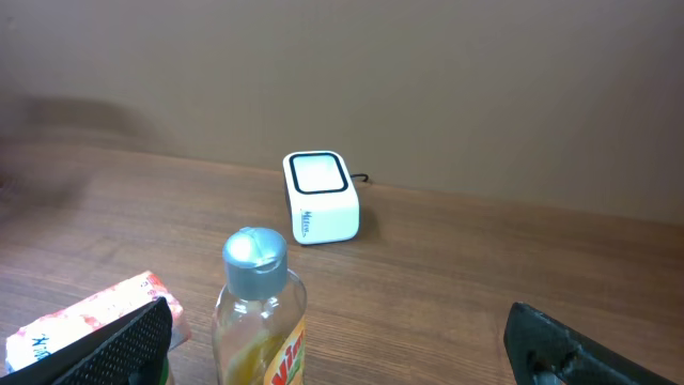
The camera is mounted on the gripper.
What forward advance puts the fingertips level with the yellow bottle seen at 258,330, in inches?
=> Approximately 2.3 inches.
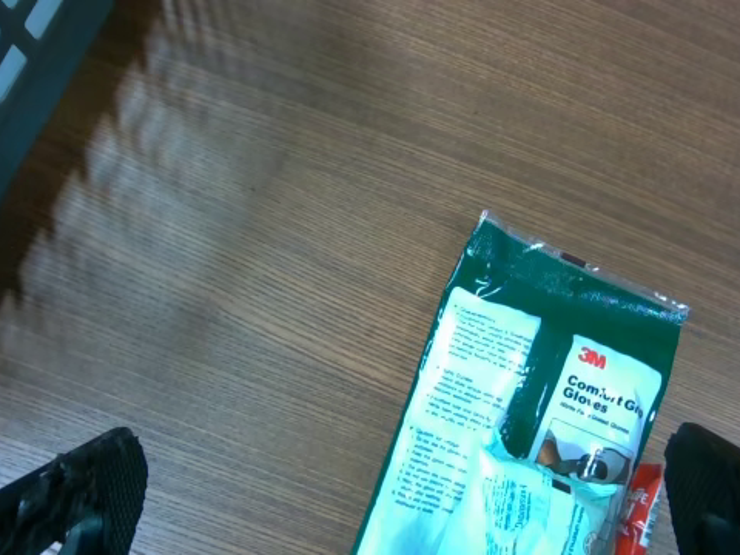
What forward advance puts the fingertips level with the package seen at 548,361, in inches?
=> Approximately 6.0 inches.
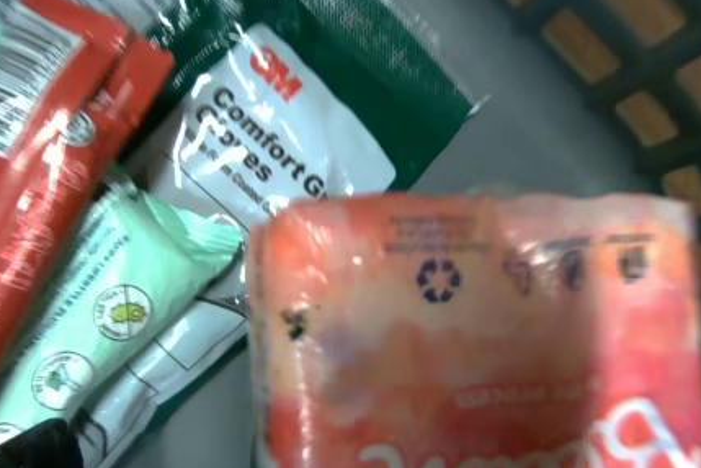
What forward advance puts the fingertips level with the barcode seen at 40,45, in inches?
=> Approximately 2.0 inches.
